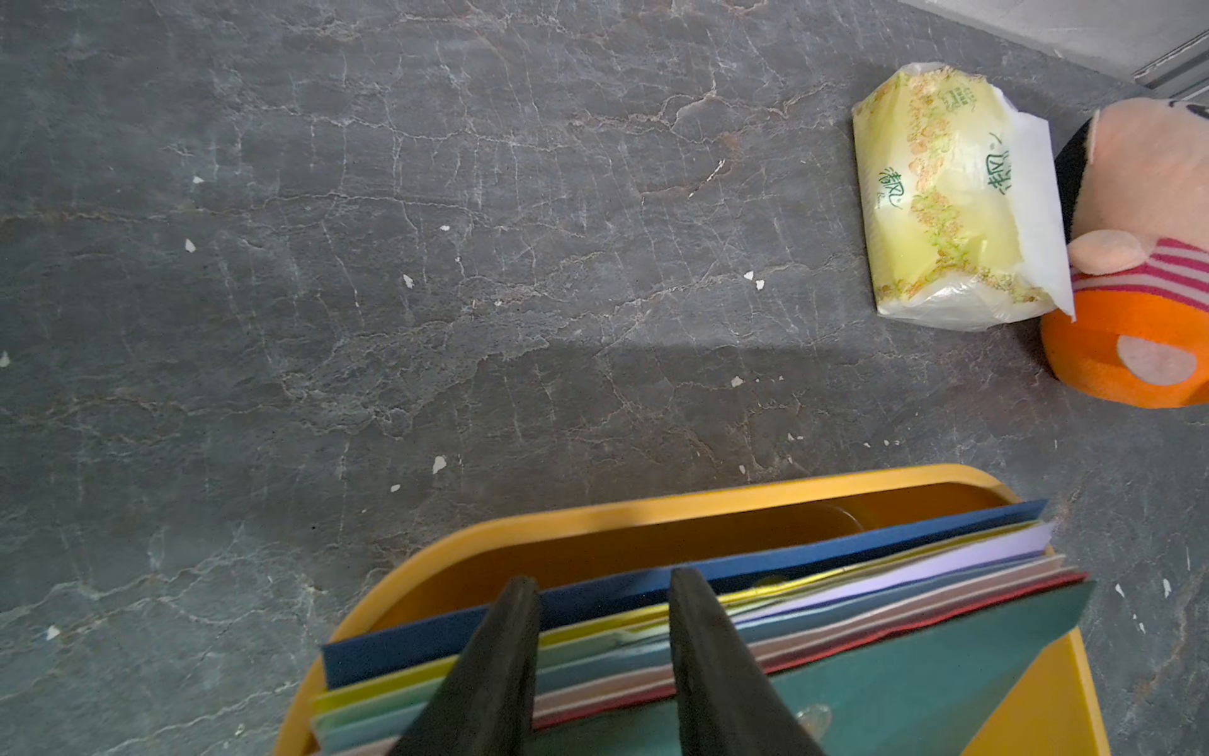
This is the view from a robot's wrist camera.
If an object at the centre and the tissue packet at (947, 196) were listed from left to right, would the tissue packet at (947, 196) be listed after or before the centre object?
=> after
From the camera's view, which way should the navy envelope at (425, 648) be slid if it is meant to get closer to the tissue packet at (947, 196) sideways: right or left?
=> right
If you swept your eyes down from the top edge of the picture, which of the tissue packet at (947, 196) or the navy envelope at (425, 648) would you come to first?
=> the tissue packet
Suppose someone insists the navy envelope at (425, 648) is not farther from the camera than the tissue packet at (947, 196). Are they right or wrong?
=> right
